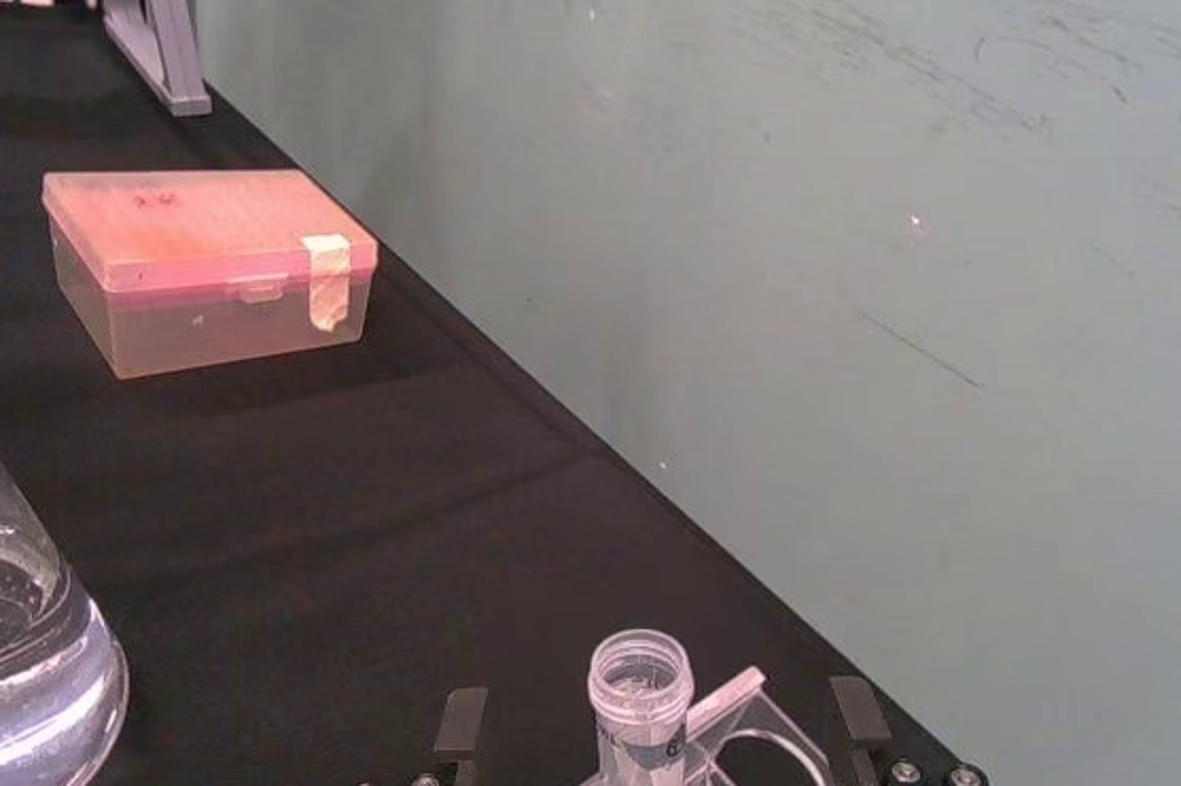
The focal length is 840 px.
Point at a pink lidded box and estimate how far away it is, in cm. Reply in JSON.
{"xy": [204, 268], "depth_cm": 33.8}
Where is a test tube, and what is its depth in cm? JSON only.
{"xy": [643, 723], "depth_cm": 14.2}
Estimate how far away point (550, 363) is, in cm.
97.5
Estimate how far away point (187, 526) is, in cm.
29.8
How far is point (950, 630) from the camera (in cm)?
70.5
